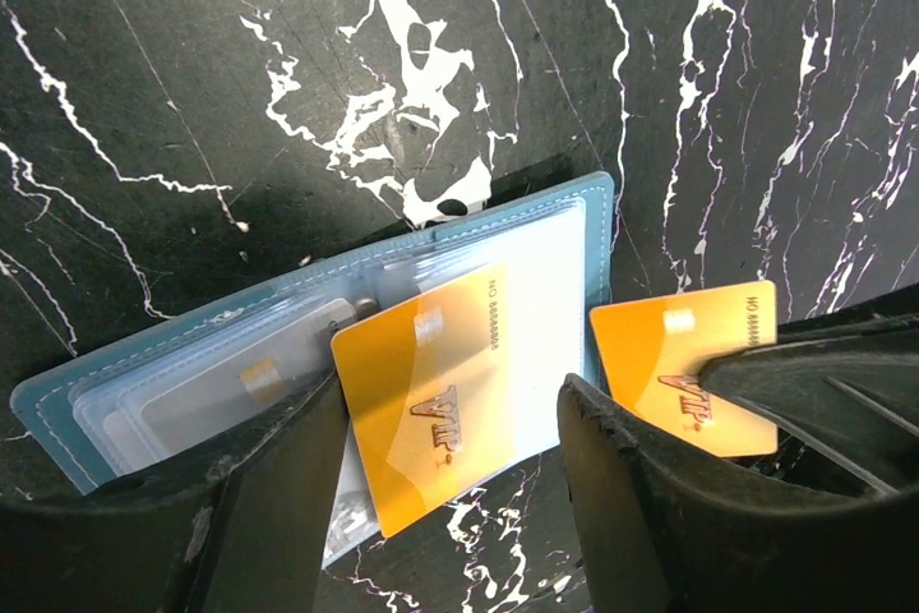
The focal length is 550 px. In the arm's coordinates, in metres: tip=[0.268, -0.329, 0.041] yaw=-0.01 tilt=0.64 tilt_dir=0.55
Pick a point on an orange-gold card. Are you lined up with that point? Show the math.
Orange-gold card: pixel (424, 354)
Spot straight below the gripper: (436, 365)
Offset right in the picture: about -0.003 m
Offset up in the picture: about 0.004 m
Picture right, in the arm's axes = (cos(yaw), sin(yaw)) = (cos(-0.01), sin(-0.01)) = (1.000, -0.010)
Picture up, in the arm's axes = (-sin(yaw), cos(yaw)) = (0.010, 1.000)
Move = offset right * picture right + offset up * picture up = -0.003 * (1.000, -0.010) + 0.004 * (0.010, 1.000) = (-0.003, 0.004) m
New position = tip + move = (0.268, -0.329) + (-0.003, 0.004) = (0.265, -0.325) m
Length of the move = sqrt((-0.003)^2 + 0.004^2) = 0.005 m
Lined up (within 0.02 m)? 0.005 < 0.02, so yes
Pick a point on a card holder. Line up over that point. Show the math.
Card holder: pixel (146, 396)
Spot straight below the gripper: (436, 365)
Offset right in the picture: about -0.069 m
Offset up in the picture: about 0.010 m, after correcting for the viewing angle (in raw pixels, the point is below the landing spot)
Picture right, in the arm's axes = (cos(yaw), sin(yaw)) = (cos(-0.01), sin(-0.01)) = (1.000, -0.010)
Picture up, in the arm's axes = (-sin(yaw), cos(yaw)) = (0.010, 1.000)
Move = offset right * picture right + offset up * picture up = -0.069 * (1.000, -0.010) + 0.010 * (0.010, 1.000) = (-0.069, 0.011) m
New position = tip + move = (0.268, -0.329) + (-0.069, 0.011) = (0.199, -0.318) m
Length of the move = sqrt((-0.069)^2 + 0.011^2) = 0.070 m
Lined up before the move (within 0.02 m)? 0.070 >= 0.02, so no
